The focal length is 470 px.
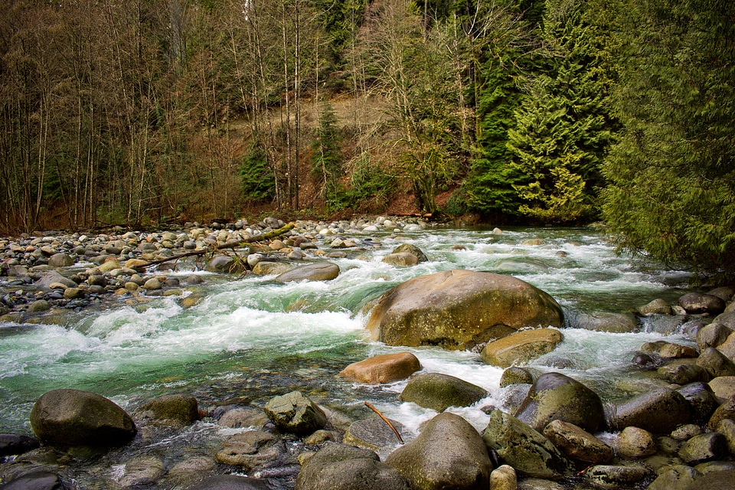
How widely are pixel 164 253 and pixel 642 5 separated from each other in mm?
11869

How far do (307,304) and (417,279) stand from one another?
2.06m

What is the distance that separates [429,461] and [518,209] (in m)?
16.8

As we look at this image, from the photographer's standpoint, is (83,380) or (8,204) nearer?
(83,380)

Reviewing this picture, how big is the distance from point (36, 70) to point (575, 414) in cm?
2099

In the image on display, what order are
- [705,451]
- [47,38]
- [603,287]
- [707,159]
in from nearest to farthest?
[705,451] → [707,159] → [603,287] → [47,38]

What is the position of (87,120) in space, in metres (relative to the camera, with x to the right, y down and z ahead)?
(-12.57, -5.59, 21.19)

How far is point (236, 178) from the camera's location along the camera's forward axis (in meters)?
24.5

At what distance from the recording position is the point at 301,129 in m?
28.8

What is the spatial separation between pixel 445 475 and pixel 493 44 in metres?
21.2

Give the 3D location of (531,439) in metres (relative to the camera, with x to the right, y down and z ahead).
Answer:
(1.24, 1.47, 3.57)

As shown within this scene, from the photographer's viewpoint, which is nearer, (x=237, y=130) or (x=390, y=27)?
(x=390, y=27)

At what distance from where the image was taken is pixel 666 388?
4.09 m

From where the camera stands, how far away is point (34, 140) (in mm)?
22172

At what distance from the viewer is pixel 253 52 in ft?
78.3

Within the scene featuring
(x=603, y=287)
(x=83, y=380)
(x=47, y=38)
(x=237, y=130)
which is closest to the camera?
(x=83, y=380)

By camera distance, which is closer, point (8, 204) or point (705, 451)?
point (705, 451)

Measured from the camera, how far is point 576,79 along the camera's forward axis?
59.7ft

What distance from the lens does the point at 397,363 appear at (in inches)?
206

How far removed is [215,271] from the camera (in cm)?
1123

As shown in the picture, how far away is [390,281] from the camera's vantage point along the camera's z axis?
9281mm

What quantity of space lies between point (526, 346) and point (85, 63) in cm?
1946

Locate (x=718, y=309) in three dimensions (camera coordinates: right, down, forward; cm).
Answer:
(507, 93, 682)
